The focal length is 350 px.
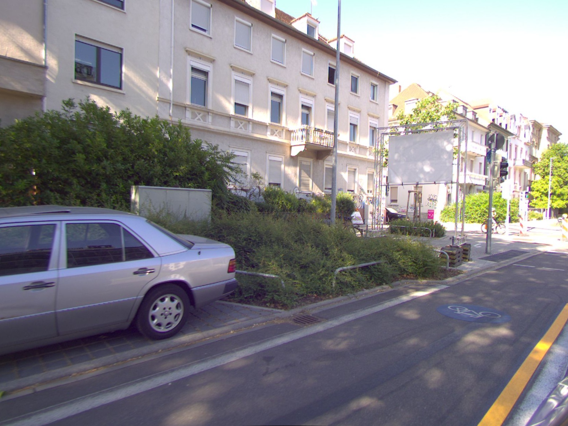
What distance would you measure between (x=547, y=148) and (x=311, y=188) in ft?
189

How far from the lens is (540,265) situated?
31.6ft

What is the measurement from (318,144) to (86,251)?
18.2 meters

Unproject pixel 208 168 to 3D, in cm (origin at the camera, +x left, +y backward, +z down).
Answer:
(271, -1277, -155)

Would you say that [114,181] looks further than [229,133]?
No

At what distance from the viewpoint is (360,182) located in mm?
26787

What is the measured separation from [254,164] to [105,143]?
32.7 feet

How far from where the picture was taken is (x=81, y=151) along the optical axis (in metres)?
9.92

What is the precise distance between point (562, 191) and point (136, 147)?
64.9 metres

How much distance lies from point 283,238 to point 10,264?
5010mm

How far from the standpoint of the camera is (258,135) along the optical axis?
19.9 meters

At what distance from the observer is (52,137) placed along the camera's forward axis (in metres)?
9.47

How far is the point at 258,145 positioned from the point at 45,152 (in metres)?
11.8

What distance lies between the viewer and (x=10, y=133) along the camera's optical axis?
30.1ft

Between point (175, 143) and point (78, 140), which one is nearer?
point (78, 140)

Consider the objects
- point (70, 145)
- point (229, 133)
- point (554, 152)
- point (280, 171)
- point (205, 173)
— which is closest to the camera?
point (70, 145)

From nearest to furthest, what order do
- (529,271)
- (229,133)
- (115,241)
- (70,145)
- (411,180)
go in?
(115,241) < (529,271) < (70,145) < (411,180) < (229,133)

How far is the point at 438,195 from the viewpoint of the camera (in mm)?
37776

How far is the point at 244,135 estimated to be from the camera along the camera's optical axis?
1917 cm

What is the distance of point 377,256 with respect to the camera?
7.70m

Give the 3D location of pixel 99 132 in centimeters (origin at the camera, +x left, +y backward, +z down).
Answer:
(556, -1067, -234)

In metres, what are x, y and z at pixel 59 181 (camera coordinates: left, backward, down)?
(6.26, -9.87, -0.83)

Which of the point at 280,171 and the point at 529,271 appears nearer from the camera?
the point at 529,271
